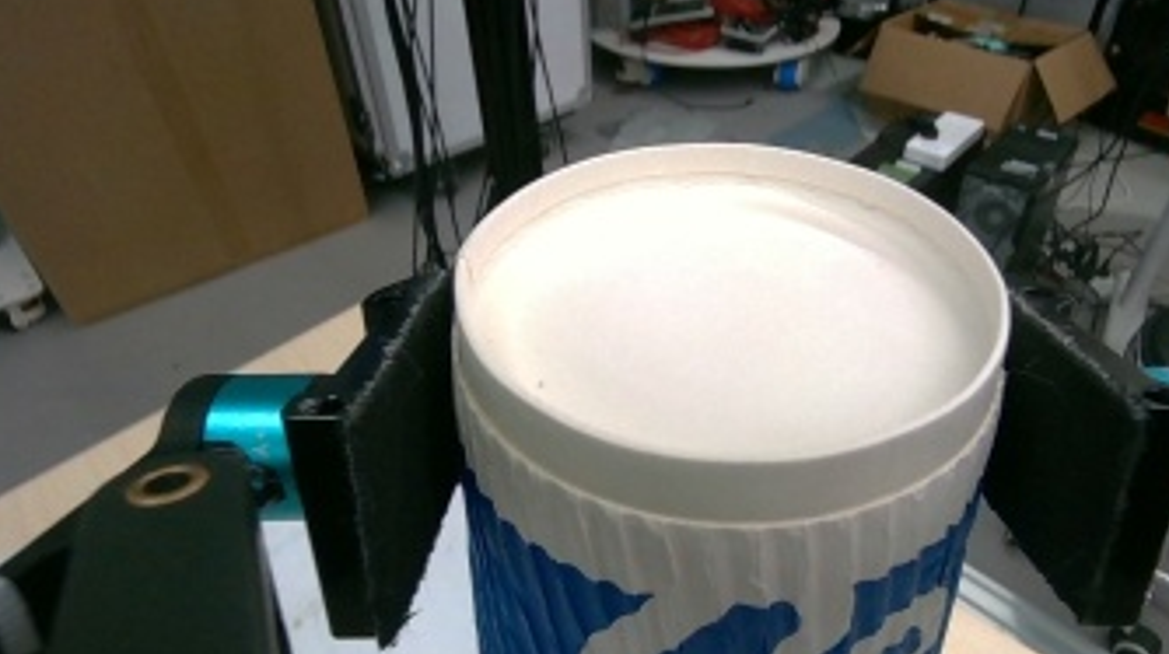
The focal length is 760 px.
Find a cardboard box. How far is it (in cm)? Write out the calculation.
Position in the image: (929, 75)
Edges: (877, 47), (1103, 95)
Apparent span = √((1103 − 877)² + (95 − 47)²) = 231 px
Actual span ≈ 68.0 cm
Distance = focal length × actual span ÷ apparent span = 760 × 68.0 ÷ 231 = 223.7 cm
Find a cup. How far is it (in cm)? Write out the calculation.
Position in the image: (733, 337)
Edges: (470, 463), (981, 463)
Apparent span = 981 − 470 = 511 px
Actual span ≈ 5.2 cm
Distance = focal length × actual span ÷ apparent span = 760 × 5.2 ÷ 511 = 7.7 cm
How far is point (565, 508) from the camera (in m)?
0.07
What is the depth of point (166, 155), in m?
1.68
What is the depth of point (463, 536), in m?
0.51
